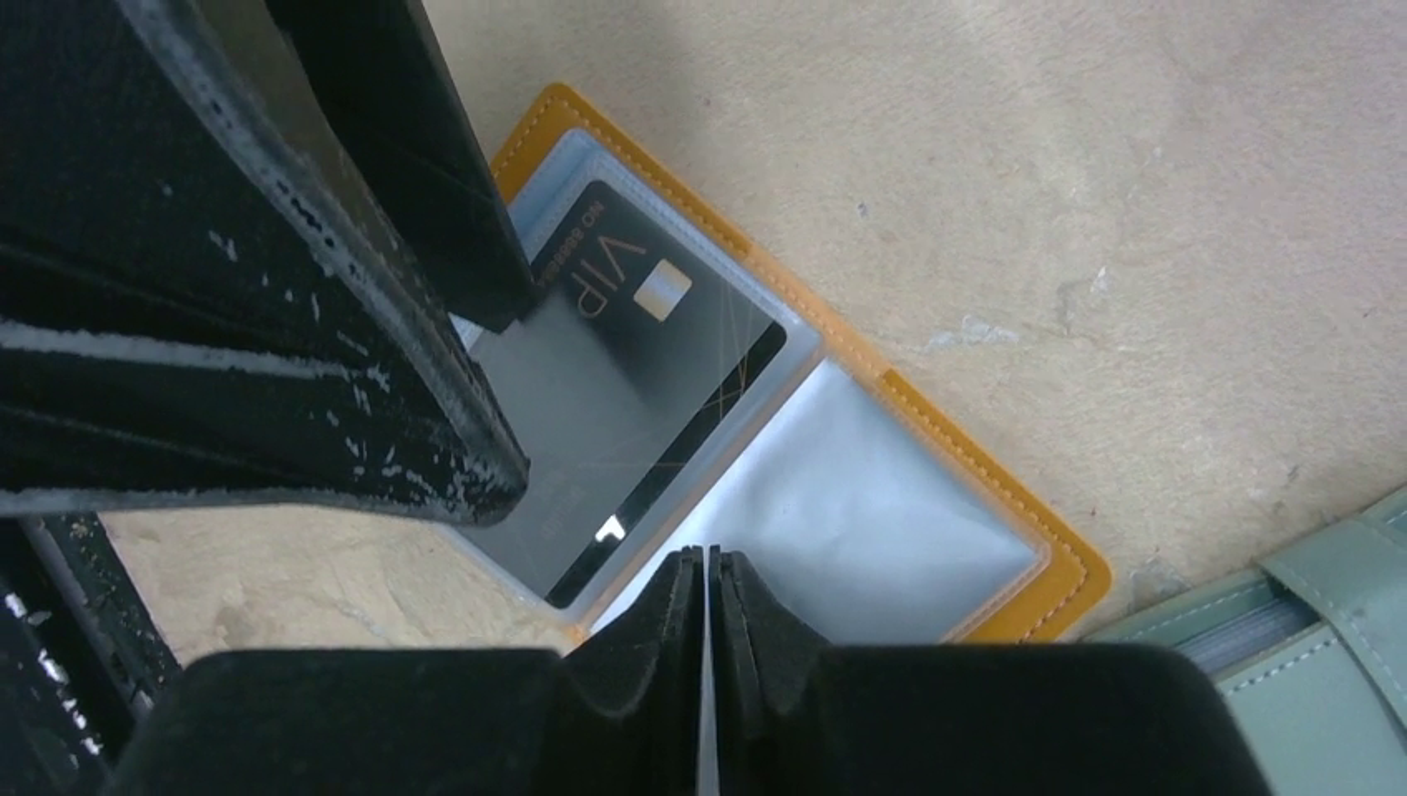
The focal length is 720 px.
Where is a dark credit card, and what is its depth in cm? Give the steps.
Location: (623, 372)
Edge pixels: (505, 334), (676, 473)
Span in pixels = √((676 - 505)² + (473 - 334)²) = 220 px
Physical span ≈ 5.0 cm
Distance = focal length × physical span / span in pixels = 720 × 5.0 / 220 = 16.4 cm
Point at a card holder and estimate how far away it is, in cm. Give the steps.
Location: (803, 465)
Edge pixels: (580, 634), (842, 320)
Span in pixels = √((842 - 580)² + (634 - 320)²) = 409 px
Physical span ≈ 9.8 cm
Distance = focal length × physical span / span in pixels = 720 × 9.8 / 409 = 17.3 cm
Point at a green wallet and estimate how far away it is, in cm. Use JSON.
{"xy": [1291, 629], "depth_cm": 14.0}
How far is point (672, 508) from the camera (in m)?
0.165
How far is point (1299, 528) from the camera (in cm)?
15.6
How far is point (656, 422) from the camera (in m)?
0.162
